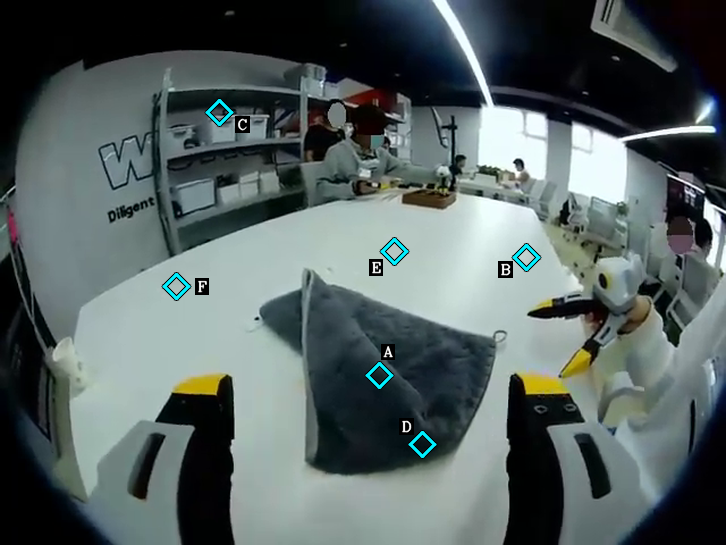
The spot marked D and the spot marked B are seventy centimetres apart.
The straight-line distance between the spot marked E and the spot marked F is sixty-three centimetres.
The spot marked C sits one hundred eighty centimetres from the camera.
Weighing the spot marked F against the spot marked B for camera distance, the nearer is the spot marked F.
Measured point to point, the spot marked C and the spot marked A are two hundred ninety-one centimetres apart.
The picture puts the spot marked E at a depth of sixty-eight centimetres.
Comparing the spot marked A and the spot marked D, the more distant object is the spot marked A.
